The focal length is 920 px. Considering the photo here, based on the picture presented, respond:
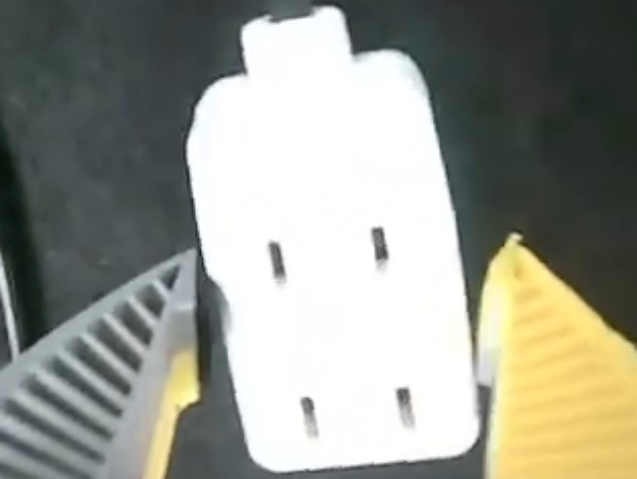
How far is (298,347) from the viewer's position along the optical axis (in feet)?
0.356

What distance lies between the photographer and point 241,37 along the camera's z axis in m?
0.112

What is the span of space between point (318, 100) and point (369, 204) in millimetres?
13

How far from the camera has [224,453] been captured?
0.463 ft

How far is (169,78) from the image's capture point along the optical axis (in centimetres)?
11.4

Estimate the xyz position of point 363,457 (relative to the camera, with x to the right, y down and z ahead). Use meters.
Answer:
(0.005, 0.026, 0.115)

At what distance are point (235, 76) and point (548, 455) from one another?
0.051m

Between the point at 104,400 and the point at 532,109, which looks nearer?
the point at 104,400

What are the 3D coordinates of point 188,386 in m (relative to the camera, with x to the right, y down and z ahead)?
(-0.016, 0.017, 0.112)

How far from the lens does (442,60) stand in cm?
11.5

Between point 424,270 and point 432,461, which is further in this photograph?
point 432,461

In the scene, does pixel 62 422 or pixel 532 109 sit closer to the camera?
pixel 62 422

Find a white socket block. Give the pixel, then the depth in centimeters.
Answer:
[334,282], 10.5 centimeters

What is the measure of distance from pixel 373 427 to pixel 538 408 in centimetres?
2.4

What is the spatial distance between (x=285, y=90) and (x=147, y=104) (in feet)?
0.081

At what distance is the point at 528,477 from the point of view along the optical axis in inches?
3.39

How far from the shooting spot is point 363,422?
0.113 metres

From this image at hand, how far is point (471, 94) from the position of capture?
0.117m
